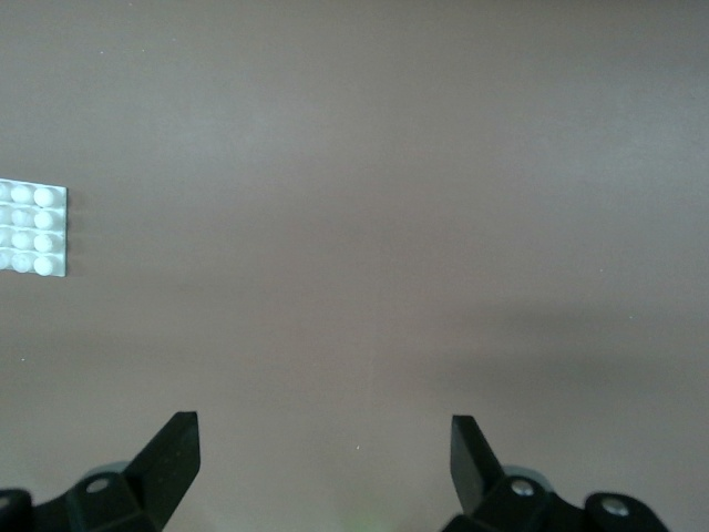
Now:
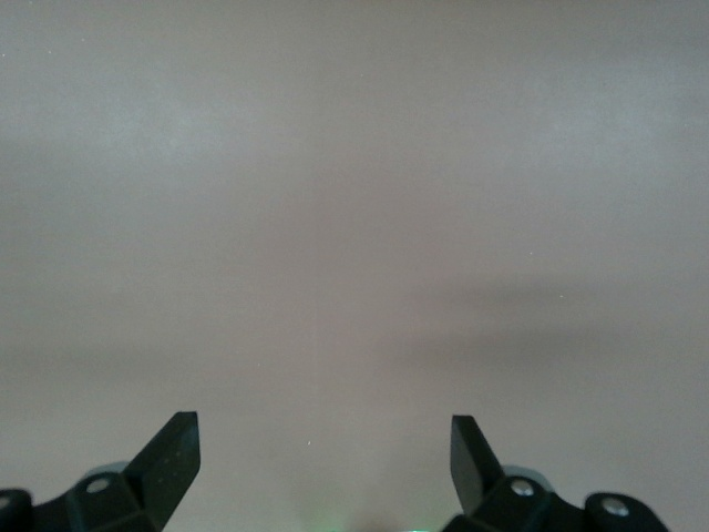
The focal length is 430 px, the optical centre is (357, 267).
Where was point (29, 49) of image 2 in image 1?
[125, 47]
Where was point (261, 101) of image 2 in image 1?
[338, 103]
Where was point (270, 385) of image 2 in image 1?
[324, 385]
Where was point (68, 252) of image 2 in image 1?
[141, 240]
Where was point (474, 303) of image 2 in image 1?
[538, 317]
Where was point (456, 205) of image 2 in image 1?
[527, 216]
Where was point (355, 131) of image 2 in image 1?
[428, 136]
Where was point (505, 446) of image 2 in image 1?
[561, 469]
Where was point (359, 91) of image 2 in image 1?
[436, 97]
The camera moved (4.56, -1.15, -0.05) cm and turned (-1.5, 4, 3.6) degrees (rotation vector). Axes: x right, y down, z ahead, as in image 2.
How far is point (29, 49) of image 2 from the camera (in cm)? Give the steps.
Match in image 1: (125, 47)
Lens distortion: small
Without the rotation = (125, 47) rotated by (1.5, -4, -3.6) degrees = (66, 40)
Parallax in x = 66 − 29 = 37 px
Pixels from centre = 66 − 357 = -291 px
Depth = (focal length × move right − pixels from centre × move ahead) / parallax = (430 × 4.56 − (-291) × (-0.05)) / 37 = (1960.8 − 14.55) / 37 = 1946.25 / 37 = 52.6 cm
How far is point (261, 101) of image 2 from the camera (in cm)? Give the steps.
Match in image 1: (338, 103)
Lens distortion: small
Without the rotation = (338, 103) rotated by (1.5, -4, -3.6) degrees = (297, 91)
Parallax in x = 297 − 261 = 36 px
Pixels from centre = 297 − 357 = -60 px
Depth = (focal length × move right − pixels from centre × move ahead) / parallax = (430 × 4.56 − (-60) × (-0.05)) / 36 = (1960.8 − 3) / 36 = 1957.8 / 36 = 54.4 cm
